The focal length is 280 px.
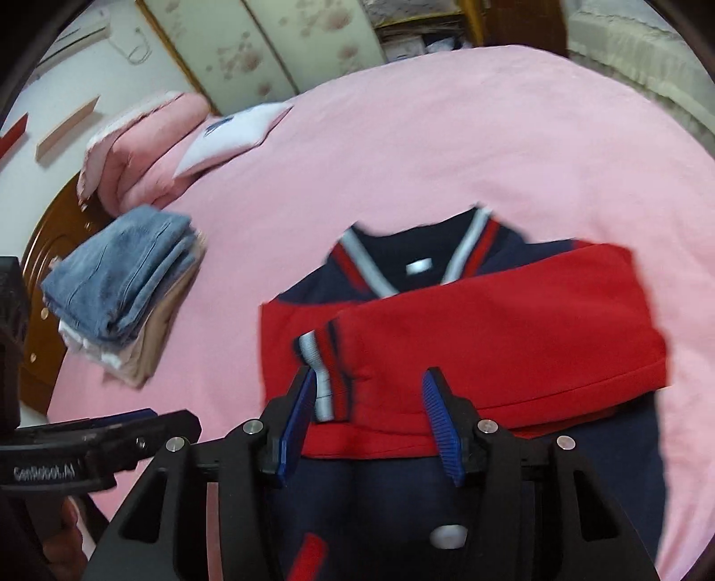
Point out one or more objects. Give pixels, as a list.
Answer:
- folded pink quilt (143, 152)
- cuff (324, 380)
- white pillow (232, 138)

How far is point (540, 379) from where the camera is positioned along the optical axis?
106 mm

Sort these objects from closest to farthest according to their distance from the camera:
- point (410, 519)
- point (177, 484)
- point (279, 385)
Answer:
point (177, 484) → point (410, 519) → point (279, 385)

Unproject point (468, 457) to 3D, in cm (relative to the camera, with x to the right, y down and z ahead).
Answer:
(2.9, 4.4, 6.4)

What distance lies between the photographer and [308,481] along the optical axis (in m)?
0.13

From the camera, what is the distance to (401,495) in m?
0.11

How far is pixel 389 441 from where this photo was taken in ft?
0.42

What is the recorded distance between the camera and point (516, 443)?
0.06 meters

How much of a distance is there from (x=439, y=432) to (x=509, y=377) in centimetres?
5.2

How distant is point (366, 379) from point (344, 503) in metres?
0.07

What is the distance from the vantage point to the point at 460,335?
13.4cm

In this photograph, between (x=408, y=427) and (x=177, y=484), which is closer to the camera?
(x=177, y=484)

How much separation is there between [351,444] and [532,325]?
0.11 m

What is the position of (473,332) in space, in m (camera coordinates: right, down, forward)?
(0.057, 0.016, 0.132)

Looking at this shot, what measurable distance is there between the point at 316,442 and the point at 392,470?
45 millimetres

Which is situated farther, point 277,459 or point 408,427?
point 408,427

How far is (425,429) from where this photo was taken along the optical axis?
0.402ft

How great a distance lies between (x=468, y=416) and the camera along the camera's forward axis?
0.260 feet
